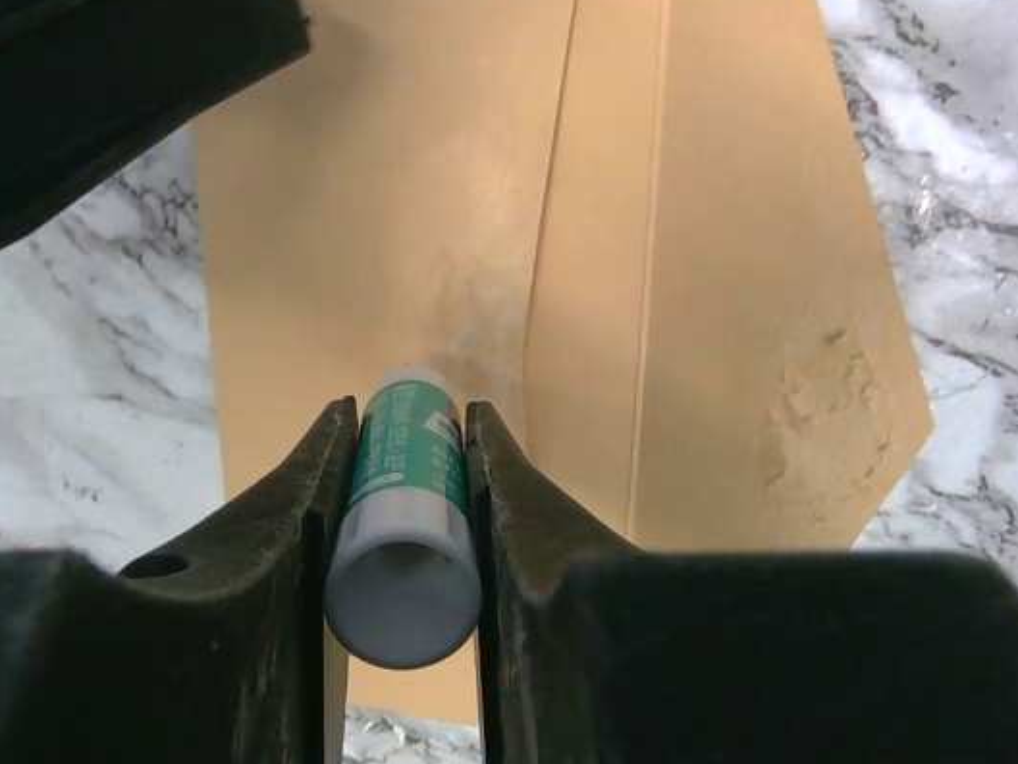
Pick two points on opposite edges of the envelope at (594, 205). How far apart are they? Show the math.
Real span ≈ 15.5 cm
Endpoints: (206, 232), (865, 187)
Apparent span = √((865 − 206)² + (232 − 187)²) = 661 px
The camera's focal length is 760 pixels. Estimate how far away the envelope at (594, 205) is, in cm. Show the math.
Depth = focal length × real span / apparent span = 760 × 15.5 / 661 = 17.8 cm
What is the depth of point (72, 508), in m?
0.228
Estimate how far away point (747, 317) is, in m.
0.171
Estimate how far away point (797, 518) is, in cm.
18.0
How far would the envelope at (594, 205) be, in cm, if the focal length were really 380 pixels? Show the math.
Depth = focal length × real span / apparent span = 380 × 15.5 / 661 = 8.9 cm
